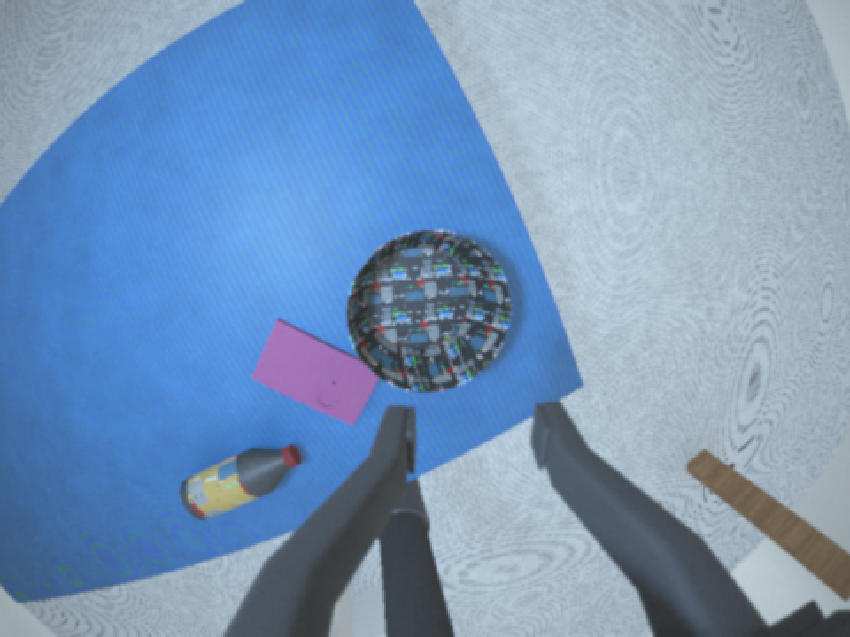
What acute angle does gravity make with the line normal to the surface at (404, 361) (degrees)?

73

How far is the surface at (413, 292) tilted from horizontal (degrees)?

0

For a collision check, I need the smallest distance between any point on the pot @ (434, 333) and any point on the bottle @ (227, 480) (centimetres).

17.3

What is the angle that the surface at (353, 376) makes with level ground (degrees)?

0

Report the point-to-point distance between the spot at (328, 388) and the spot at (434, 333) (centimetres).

15.4

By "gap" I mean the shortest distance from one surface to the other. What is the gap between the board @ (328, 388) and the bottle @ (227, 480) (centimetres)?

5.8

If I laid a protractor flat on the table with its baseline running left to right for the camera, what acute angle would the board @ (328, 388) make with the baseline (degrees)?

30

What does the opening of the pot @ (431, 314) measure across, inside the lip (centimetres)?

17.1

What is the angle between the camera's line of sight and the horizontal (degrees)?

74

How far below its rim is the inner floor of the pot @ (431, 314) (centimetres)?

8.6

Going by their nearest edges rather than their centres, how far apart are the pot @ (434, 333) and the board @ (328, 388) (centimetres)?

3.4

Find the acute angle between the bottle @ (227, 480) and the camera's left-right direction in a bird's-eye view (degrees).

26

